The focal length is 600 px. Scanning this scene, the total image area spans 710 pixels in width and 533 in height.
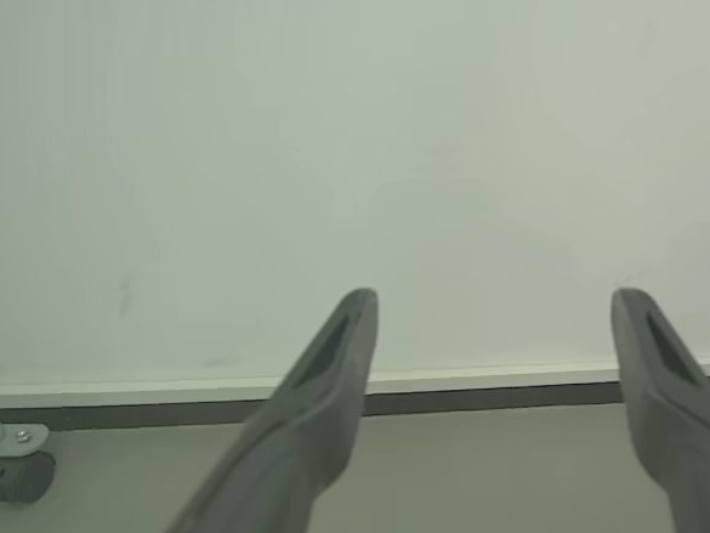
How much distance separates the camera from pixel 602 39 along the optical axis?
0.516 meters

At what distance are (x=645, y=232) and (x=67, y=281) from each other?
0.626 m

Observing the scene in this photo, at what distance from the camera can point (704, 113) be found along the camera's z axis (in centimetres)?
54.1

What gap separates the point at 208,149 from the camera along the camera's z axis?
23.69 inches

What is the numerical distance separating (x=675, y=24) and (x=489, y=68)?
0.179m

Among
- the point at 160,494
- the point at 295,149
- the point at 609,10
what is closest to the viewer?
the point at 609,10

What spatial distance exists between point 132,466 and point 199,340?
0.169 m

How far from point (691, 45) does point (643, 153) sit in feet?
0.367

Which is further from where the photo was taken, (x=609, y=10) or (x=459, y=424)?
(x=459, y=424)

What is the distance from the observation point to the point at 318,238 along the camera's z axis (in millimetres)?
645

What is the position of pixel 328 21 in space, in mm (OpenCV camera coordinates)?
(-21, -212, 532)

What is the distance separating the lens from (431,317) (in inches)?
27.32

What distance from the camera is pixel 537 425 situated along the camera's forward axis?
0.731 metres

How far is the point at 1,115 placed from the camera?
59.8 cm

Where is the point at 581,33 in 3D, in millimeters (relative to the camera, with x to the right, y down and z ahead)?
(205, -215, 514)

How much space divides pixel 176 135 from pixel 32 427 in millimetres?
359

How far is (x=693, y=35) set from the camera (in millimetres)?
505

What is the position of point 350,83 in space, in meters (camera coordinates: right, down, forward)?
(-0.002, -0.167, 0.558)

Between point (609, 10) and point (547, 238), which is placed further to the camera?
point (547, 238)

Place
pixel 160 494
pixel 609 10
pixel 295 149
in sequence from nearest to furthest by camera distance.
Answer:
pixel 609 10 < pixel 295 149 < pixel 160 494

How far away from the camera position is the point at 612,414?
0.732 metres

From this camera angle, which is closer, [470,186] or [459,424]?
[470,186]

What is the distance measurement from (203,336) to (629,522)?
52.9 cm
